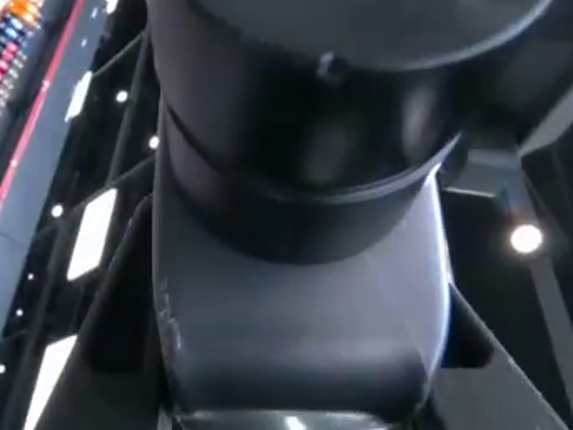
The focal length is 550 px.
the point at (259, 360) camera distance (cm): 7.0
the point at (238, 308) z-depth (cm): 7.0
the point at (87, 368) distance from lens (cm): 7.8
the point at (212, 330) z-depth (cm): 6.8
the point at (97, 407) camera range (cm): 7.4
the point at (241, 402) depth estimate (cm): 7.0
